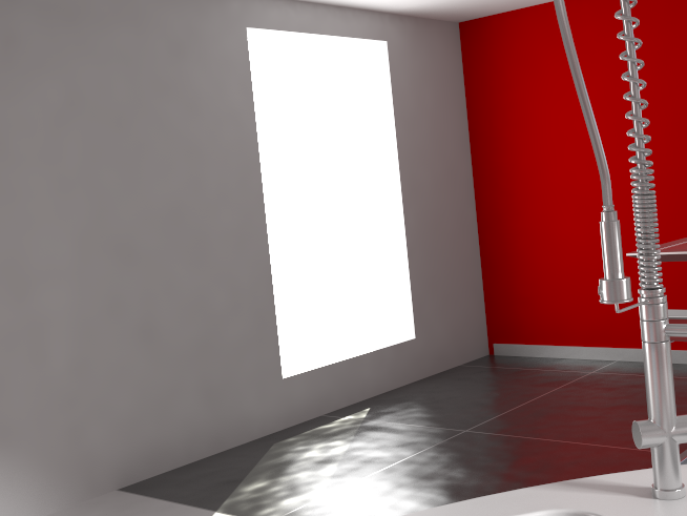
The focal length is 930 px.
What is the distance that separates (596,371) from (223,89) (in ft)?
10.2

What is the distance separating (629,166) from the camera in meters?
6.30

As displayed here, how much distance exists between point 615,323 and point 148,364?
10.9ft

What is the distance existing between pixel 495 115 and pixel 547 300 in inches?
57.2

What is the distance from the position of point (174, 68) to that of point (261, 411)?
202cm

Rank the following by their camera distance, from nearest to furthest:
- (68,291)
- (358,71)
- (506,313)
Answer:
1. (68,291)
2. (358,71)
3. (506,313)

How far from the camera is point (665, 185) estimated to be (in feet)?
20.2

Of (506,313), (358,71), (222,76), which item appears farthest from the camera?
(506,313)

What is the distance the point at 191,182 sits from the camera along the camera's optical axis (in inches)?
205

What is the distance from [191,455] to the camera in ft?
16.9

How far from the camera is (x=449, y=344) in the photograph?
6.91 metres

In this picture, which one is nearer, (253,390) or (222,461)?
(222,461)

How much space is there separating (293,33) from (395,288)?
6.42 feet

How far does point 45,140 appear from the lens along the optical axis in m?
4.57

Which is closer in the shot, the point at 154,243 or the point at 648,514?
the point at 648,514

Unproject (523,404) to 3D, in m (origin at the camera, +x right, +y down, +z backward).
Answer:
(1.09, 0.88, -5.60)

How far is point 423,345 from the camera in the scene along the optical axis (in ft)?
21.9

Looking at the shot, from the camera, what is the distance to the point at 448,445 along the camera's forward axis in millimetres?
4919

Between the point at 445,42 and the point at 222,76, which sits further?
the point at 445,42

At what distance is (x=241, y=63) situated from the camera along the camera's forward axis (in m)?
5.48

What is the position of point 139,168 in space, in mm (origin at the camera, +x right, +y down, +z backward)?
(-1063, -468, -4951)

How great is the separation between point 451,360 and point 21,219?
3491mm

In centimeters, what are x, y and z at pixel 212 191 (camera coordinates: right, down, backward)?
(-73, -37, -530)
